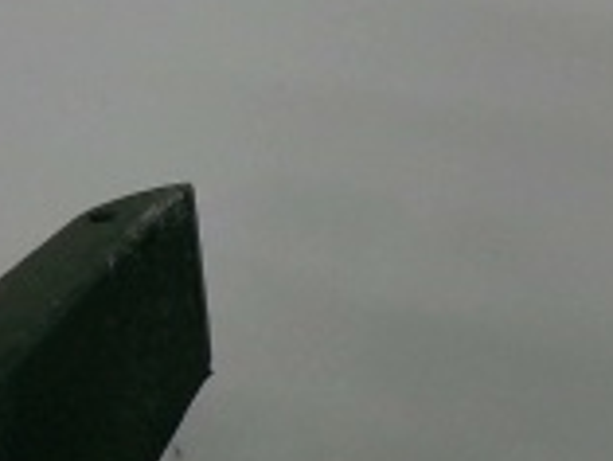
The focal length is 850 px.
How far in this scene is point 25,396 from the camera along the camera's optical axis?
6.7cm

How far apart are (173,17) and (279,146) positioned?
0.126ft

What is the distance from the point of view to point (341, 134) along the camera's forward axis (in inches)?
5.88

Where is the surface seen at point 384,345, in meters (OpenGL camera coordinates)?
(0.012, -0.017, -0.129)

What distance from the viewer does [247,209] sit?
0.145 metres

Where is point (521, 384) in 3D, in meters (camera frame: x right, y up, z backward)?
(0.031, -0.023, -0.122)

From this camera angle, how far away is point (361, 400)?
0.126 metres

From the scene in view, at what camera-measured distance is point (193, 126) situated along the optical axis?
15.5cm

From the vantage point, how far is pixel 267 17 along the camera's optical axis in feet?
0.545

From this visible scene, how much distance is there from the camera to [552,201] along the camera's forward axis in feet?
0.447

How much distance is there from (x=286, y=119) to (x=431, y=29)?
3.3 cm

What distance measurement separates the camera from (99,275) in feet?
0.253

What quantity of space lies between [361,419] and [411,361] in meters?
0.011

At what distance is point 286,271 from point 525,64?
0.058 m

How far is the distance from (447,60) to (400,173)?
0.026m

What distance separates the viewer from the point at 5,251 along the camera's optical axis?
0.485 ft

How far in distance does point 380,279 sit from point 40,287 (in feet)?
0.223

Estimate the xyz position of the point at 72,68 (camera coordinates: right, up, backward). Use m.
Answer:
(-0.042, 0.030, -0.166)
